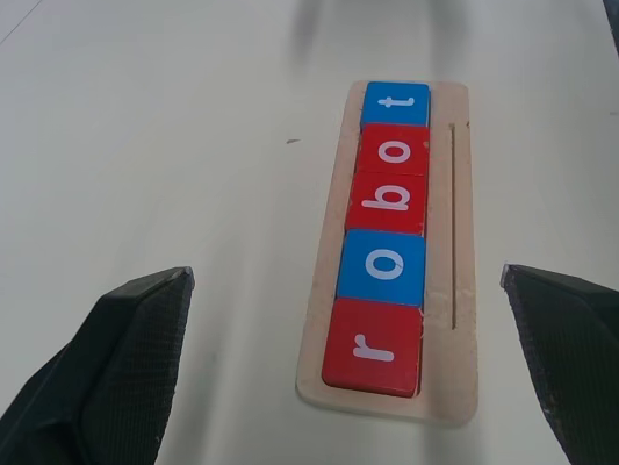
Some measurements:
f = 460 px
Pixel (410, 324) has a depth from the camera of 15 centimeters.
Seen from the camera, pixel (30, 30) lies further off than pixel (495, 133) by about 10 centimeters.
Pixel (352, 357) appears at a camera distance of 15 centimeters.
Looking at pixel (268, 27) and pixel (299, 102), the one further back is pixel (268, 27).
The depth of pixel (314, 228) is 19 centimeters.
